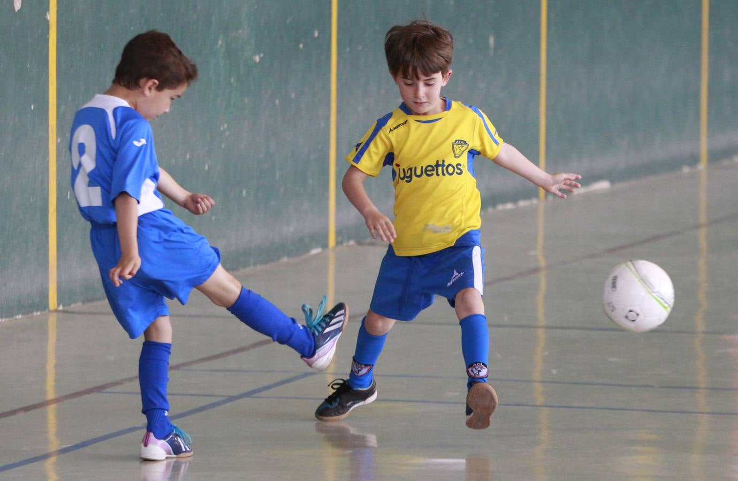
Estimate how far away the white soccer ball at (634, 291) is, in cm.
1146.1
